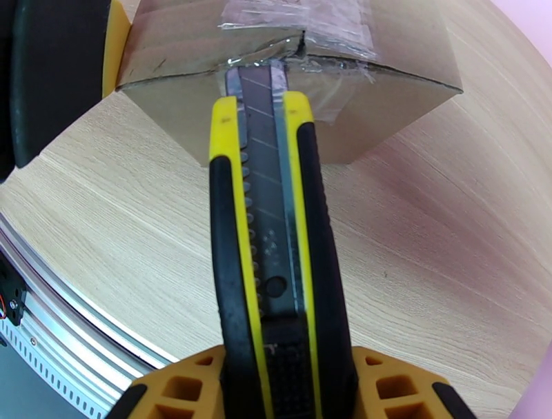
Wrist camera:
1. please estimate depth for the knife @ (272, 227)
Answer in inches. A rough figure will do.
Estimated at 3 in.
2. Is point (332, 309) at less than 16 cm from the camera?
Yes
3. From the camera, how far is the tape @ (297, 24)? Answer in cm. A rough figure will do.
Roughly 8 cm from the viewpoint.
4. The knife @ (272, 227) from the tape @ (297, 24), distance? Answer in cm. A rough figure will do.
Around 7 cm.
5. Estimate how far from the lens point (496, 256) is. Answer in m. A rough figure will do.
That's 0.27 m.
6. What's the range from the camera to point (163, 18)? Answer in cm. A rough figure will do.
Close to 8 cm.
